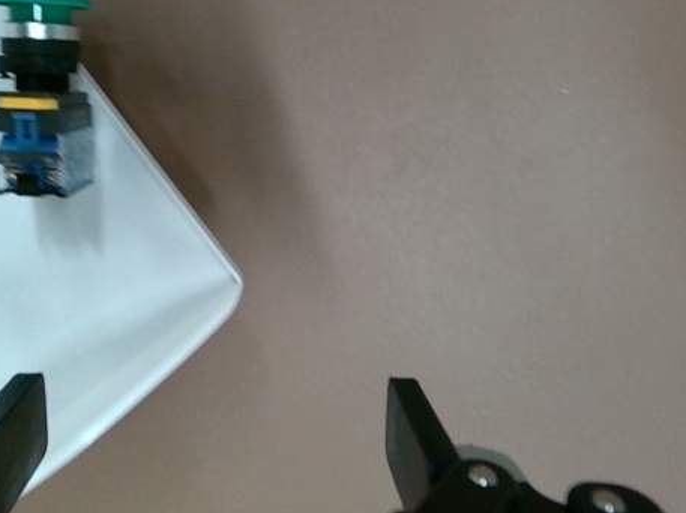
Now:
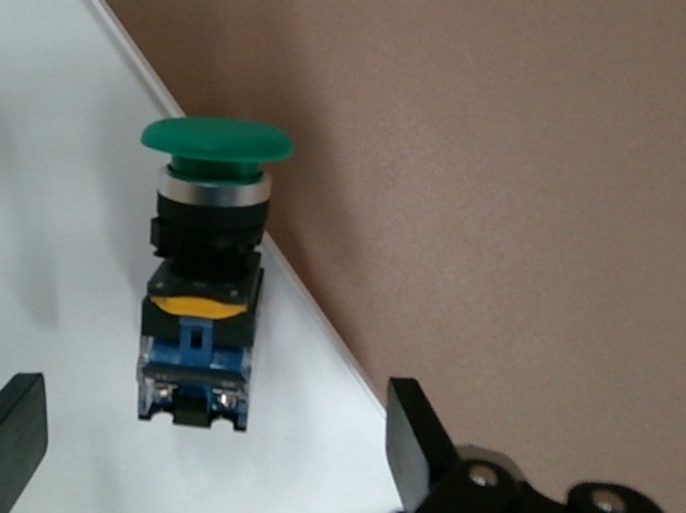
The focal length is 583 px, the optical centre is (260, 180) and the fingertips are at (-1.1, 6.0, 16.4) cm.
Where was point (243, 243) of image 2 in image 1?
[56, 65]
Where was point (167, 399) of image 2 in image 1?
[13, 180]
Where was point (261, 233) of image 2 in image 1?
[76, 64]
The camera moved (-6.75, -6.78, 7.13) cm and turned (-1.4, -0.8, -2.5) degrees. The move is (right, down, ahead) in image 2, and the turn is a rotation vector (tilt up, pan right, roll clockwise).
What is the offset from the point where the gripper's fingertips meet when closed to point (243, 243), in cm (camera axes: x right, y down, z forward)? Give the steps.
Same point in image 1: (56, 65)
Lens distortion: small
With the camera's turn undone = (56, 65) rotated by (1.4, 0.8, 2.5) degrees = (70, 42)
Shift in y = 42 − 243 = -201 px
Pixels from centre = 42 − 180 = -138 px
Depth = (focal length × move down − pixels from centre × move ahead) / shift = (583 × (-6.78) − (-138) × 7.13) / (-201) = (-3952.74 − (-983.94)) / (-201) = -2968.8 / (-201) = 14.8 cm
Right of the camera = (x − centre x) × depth / focal length = (243 − 260) × 14.8 / 583 = -0.4 cm
Down from the camera = (y − centre y) × depth / focal length = (243 − 180) × 14.8 / 583 = 1.6 cm
From the fingertips = (right, down, depth) − fingertips = (-0.4, 1.6, 14.8) − (-1.1, 6.0, 16.4) = (0.7, -4.4, -1.6) cm
Between the fingers? no
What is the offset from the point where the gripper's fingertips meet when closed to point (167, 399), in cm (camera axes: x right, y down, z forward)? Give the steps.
Same point in image 1: (13, 180)
Lens distortion: small
With the camera's turn undone = (13, 180) rotated by (1.4, 0.8, 2.5) degrees = (23, 155)
Shift in y = 155 − 399 = -244 px
Pixels from centre = 155 − 180 = -25 px
Depth = (focal length × move down − pixels from centre × move ahead) / shift = (583 × (-6.78) − (-25) × 7.13) / (-244) = (-3952.74 − (-178.25)) / (-244) = -3774.49 / (-244) = 15.5 cm
Right of the camera = (x − centre x) × depth / focal length = (167 − 260) × 15.5 / 583 = -2.5 cm
Down from the camera = (y − centre y) × depth / focal length = (399 − 180) × 15.5 / 583 = 5.8 cm
From the fingertips = (right, down, depth) − fingertips = (-2.5, 5.8, 15.5) − (-1.1, 6.0, 16.4) = (-1.4, -0.2, -0.9) cm
Between the fingers? yes
